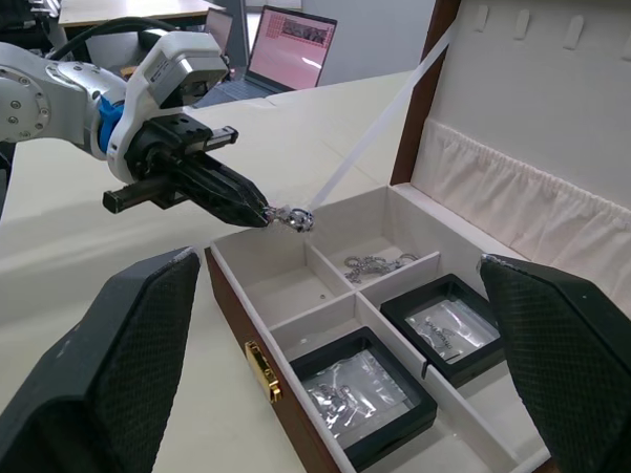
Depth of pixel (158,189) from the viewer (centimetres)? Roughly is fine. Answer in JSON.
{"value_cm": 28}

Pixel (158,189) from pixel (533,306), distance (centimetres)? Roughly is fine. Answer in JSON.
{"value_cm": 25}

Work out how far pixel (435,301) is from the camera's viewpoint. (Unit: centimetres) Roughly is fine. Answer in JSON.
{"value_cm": 30}

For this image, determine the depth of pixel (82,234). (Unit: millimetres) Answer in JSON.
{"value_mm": 403}

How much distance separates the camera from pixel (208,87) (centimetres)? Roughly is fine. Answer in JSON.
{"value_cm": 28}

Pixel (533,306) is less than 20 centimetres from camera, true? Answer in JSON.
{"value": true}

